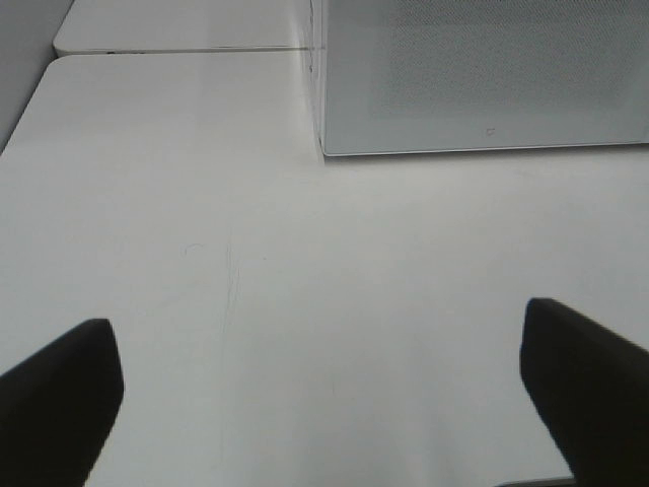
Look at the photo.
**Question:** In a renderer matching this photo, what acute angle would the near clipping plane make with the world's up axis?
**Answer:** 51 degrees

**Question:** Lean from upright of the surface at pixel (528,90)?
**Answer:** 2 degrees

